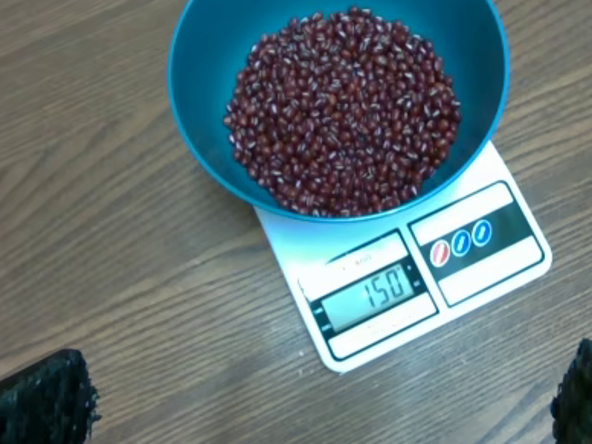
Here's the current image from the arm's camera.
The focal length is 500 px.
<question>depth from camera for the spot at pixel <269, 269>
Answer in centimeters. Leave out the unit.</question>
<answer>32.0</answer>
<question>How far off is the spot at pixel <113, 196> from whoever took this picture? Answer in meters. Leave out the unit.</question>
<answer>0.345</answer>
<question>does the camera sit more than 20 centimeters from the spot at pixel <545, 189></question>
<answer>yes</answer>
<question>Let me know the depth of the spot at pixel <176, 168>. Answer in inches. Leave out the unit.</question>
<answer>13.6</answer>
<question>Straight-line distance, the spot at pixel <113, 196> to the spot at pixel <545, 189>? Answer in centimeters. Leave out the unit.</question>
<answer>28.8</answer>
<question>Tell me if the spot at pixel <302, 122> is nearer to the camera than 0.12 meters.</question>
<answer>no</answer>
